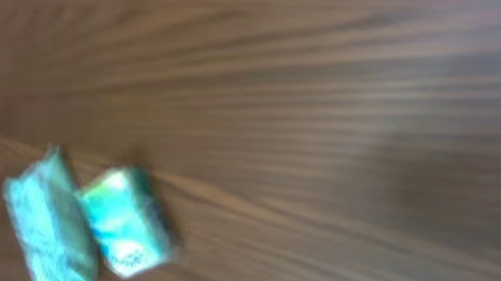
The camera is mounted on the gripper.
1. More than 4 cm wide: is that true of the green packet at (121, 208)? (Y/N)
Y
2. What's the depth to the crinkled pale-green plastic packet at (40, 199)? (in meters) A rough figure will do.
0.37 m
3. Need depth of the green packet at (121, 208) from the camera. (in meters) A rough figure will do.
0.32 m
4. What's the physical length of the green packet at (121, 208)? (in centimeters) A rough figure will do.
8 cm
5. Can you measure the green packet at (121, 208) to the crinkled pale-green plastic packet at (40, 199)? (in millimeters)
93 mm
